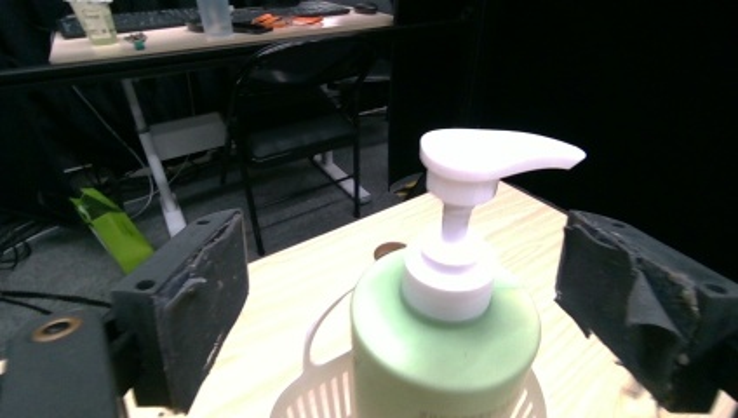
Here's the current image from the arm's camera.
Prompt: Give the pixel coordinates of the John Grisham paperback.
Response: John Grisham paperback not visible

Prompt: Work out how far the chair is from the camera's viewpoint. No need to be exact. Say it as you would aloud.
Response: One hundred thirty-four centimetres

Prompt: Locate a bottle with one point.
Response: (444, 347)

